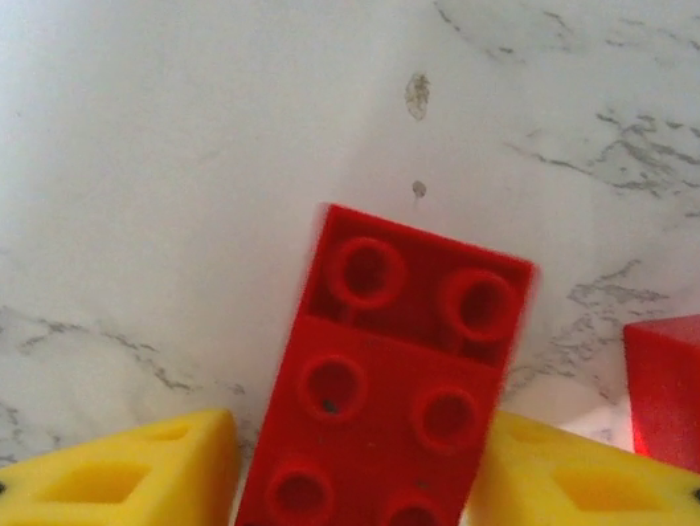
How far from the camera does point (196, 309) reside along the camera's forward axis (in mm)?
91

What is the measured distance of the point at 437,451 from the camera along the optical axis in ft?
0.224

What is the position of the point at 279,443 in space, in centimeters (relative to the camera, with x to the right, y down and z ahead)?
(-1.0, 2.5, 7.3)

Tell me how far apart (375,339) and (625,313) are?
2.01 inches

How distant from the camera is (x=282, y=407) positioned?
7.3 cm

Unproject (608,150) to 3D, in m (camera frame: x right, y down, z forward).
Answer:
(0.045, -0.020, 0.091)

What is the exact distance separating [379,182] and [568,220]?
3.4 cm

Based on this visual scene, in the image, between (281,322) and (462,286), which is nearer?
(462,286)

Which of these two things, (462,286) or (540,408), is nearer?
(462,286)

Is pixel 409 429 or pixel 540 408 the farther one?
pixel 540 408

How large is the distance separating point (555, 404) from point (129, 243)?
3.20 inches

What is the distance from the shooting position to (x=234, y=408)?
92 mm

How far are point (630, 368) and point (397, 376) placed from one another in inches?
1.91

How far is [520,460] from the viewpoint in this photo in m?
0.071

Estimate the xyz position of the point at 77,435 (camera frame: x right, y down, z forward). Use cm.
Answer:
(-4.9, 3.1, 9.1)

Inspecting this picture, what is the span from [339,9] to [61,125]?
52mm

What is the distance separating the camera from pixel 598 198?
9.2 centimetres

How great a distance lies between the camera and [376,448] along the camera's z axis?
71 mm

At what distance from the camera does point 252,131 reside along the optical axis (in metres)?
0.089

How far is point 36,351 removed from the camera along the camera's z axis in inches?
3.55

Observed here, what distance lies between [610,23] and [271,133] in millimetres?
62
